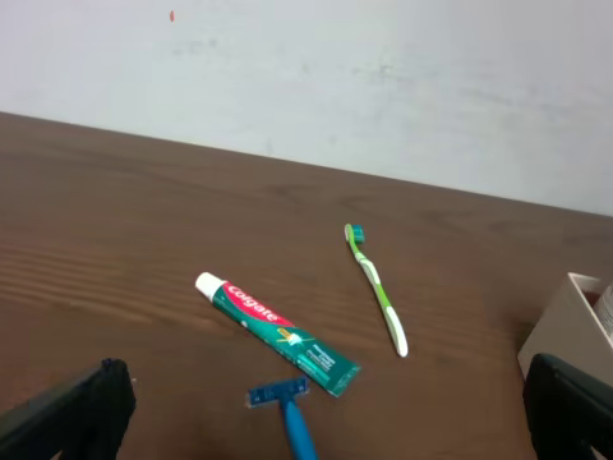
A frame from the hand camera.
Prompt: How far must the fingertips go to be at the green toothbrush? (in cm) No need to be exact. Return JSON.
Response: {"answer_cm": 36}

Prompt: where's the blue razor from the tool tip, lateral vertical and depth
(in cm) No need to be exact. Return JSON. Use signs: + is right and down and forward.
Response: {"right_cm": -3, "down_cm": 15, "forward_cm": 13}

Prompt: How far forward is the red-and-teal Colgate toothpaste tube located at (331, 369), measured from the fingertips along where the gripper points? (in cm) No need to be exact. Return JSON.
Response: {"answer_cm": 15}

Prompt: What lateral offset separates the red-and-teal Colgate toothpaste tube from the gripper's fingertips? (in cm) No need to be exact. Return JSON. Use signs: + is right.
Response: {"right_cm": 1}

